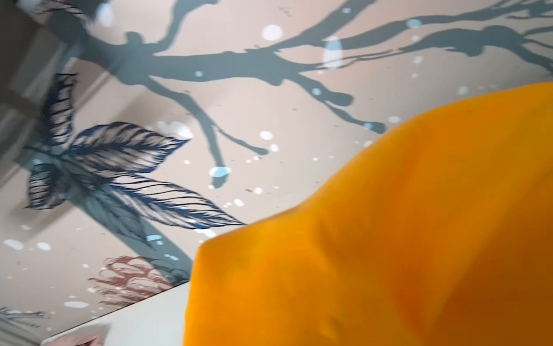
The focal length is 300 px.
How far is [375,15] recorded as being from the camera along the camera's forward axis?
0.985ft

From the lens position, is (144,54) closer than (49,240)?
Yes

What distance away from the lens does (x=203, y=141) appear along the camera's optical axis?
389 millimetres

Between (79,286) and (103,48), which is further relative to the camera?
(79,286)

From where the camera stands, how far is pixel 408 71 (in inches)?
13.02

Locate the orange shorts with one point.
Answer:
[422, 302]

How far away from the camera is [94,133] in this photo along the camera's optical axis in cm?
38.5

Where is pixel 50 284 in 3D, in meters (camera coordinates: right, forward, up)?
(-0.502, 0.601, -0.232)

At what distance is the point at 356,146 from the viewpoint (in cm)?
38.7

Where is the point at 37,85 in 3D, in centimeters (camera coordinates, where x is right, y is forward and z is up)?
(-19.5, 22.9, 6.6)

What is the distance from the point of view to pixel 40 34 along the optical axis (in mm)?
249

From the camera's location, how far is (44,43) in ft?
0.822

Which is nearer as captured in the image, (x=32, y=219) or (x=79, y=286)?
(x=32, y=219)

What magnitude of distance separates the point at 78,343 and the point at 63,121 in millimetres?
417

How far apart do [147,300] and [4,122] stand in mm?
474

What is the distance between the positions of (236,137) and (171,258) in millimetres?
281

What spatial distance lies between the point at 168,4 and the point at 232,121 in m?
0.132

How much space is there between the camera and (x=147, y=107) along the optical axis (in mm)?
362
